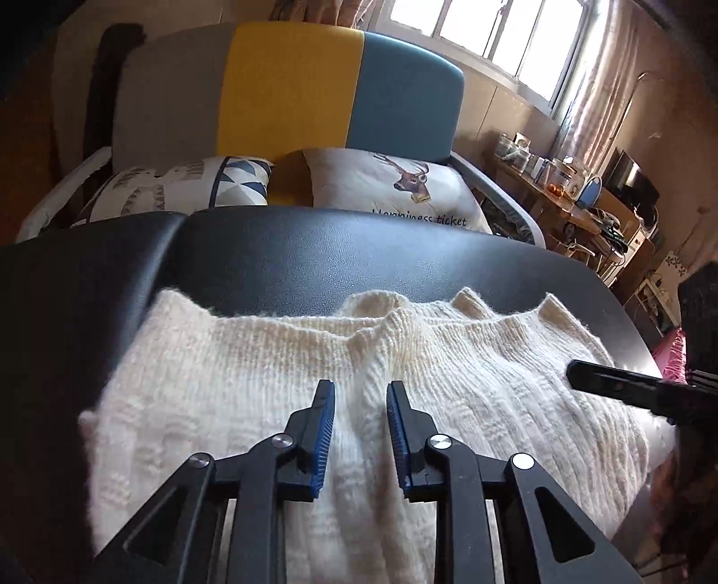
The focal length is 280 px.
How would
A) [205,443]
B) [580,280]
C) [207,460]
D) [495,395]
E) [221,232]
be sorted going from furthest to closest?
[580,280], [221,232], [495,395], [205,443], [207,460]

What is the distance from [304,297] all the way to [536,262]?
1.316 feet

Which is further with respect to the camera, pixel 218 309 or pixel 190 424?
pixel 218 309

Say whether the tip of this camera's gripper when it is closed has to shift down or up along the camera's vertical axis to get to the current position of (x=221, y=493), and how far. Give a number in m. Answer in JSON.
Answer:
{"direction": "down", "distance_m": 0.019}

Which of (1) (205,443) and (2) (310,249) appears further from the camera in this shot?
(2) (310,249)

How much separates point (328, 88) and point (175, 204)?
0.513m

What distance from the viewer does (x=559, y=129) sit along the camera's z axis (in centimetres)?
97.9

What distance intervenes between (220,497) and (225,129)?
0.826 meters

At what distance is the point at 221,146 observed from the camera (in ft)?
1.966

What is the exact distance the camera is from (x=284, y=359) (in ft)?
0.515

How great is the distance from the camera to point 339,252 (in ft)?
0.910

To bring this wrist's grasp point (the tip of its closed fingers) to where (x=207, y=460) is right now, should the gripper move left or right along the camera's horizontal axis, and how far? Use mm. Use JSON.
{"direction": "left", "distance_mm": 46}

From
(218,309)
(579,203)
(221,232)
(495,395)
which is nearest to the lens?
(495,395)

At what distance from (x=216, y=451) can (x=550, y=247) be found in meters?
1.312

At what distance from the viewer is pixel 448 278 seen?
294 millimetres

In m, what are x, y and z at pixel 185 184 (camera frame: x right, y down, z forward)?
(-0.365, -0.274, 0.453)

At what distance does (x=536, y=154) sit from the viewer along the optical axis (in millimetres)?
1106

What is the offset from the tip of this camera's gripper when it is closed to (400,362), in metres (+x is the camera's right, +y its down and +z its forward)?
(0.025, -0.006, 0.031)

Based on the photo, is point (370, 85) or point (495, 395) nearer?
point (495, 395)

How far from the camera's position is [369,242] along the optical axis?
302 millimetres

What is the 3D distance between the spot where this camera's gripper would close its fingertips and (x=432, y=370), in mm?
60

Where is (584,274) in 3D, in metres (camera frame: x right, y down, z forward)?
(0.513, -0.092, 0.466)

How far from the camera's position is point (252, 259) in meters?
0.243

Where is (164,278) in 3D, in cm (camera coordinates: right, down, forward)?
(-17.7, -3.3, 20.5)

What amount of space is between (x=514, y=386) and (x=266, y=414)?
6.26 inches

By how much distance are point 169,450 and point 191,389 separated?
0.039 meters

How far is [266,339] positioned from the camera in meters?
0.162
